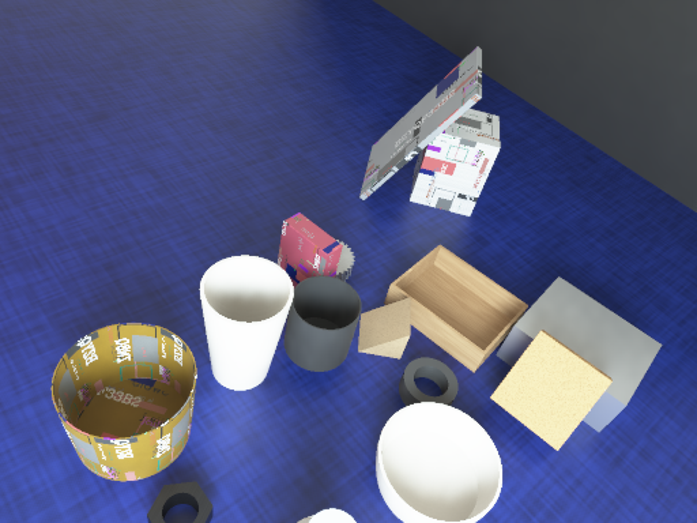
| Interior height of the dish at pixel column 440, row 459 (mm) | 32 |
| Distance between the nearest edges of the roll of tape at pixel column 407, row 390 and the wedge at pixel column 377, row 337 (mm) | 15 |
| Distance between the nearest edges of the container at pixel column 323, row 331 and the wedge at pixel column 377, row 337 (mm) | 9 |
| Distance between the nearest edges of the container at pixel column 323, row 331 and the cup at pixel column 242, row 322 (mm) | 13 |
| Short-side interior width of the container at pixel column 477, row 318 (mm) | 84 |
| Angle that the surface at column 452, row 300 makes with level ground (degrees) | 0 |
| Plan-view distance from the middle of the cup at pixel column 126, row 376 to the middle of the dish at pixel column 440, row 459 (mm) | 240 |
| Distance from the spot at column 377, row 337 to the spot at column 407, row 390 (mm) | 62 |
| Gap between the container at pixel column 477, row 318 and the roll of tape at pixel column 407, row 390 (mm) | 29 |
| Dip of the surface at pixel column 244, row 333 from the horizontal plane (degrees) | 85 |
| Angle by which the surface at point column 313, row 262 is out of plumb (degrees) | 0 |
